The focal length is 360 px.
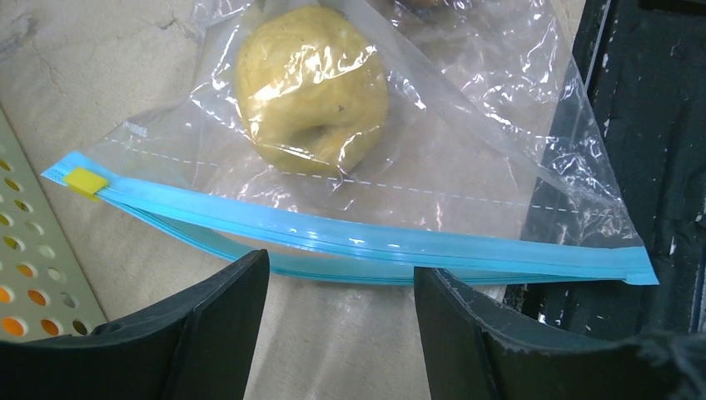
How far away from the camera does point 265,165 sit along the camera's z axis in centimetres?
19.7

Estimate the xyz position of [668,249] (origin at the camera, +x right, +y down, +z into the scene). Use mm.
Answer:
(145, 22, 165)

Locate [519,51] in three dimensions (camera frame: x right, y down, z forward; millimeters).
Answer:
(97, -90, 215)

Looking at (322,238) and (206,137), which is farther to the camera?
(206,137)

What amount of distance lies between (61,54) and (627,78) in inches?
14.11

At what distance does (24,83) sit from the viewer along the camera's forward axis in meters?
0.24

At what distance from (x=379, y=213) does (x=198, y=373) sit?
0.12 meters

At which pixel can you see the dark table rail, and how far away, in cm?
[649,167], 18.0 cm

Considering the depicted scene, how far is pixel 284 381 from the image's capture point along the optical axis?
165 mm

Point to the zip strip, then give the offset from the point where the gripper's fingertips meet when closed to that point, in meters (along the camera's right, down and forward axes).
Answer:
(374, 241), offset (0.014, -0.009, -0.008)

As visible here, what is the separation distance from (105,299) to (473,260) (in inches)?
7.25

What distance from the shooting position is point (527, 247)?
146 millimetres

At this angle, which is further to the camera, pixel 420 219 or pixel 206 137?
pixel 206 137

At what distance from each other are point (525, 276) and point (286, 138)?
0.12 metres

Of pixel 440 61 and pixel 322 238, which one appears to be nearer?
pixel 322 238

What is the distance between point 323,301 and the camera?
17.6cm

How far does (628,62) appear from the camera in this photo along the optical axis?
0.662 feet

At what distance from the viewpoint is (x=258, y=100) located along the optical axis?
144 mm

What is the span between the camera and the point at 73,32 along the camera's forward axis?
0.25m
